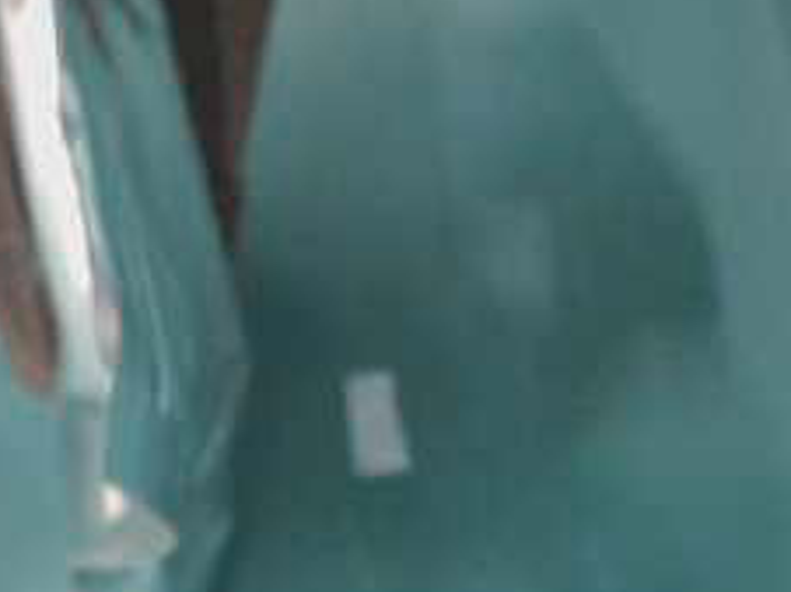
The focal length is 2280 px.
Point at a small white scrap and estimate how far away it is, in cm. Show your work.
Position in the image: (376, 404)
Edge pixels: (367, 374), (384, 478)
Size in pixels = √((384 − 367)² + (478 − 374)²) = 105 px
Physical size ≈ 1.9 cm
Distance from the camera = focal length × physical size ÷ size in pixels = 2280 × 1.9 ÷ 105 = 41.3 cm
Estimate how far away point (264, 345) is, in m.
0.403
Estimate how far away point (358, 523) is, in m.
0.392
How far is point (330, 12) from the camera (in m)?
0.421
